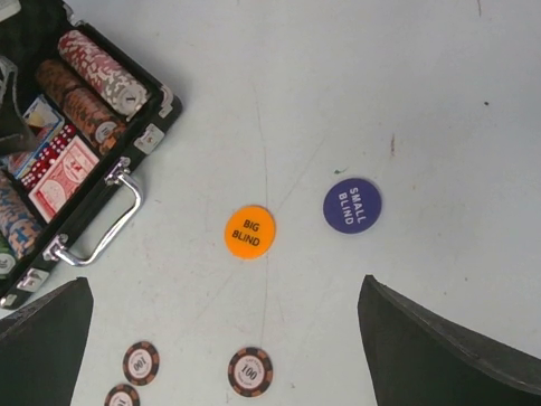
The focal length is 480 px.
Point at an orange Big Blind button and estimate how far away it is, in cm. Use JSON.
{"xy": [252, 226], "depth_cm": 43.8}
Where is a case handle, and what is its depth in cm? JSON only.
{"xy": [120, 178], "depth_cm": 49.2}
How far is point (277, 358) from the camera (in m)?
0.395
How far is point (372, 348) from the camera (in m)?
0.136
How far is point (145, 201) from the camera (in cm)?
50.3
